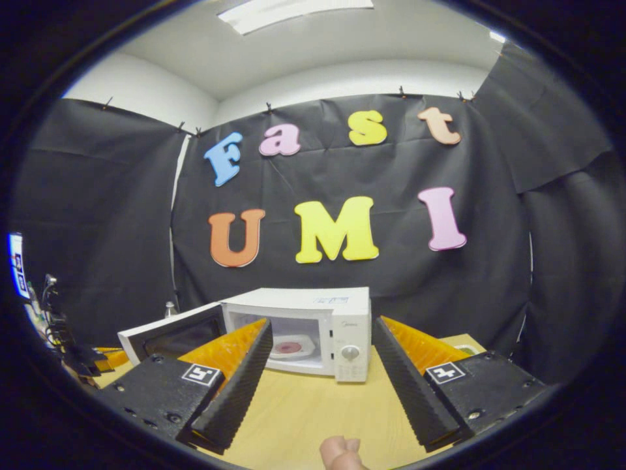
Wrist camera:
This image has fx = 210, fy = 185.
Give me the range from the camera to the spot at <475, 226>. That's 67.4 centimeters.
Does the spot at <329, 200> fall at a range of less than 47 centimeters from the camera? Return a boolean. false
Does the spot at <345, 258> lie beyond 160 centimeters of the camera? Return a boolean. false
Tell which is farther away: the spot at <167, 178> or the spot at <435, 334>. It's the spot at <167, 178>.
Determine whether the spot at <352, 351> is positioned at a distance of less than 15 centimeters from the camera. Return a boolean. false
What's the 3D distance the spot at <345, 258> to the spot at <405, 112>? It comes to 89.9 centimeters.
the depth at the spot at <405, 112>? Depth: 82.5 centimeters.
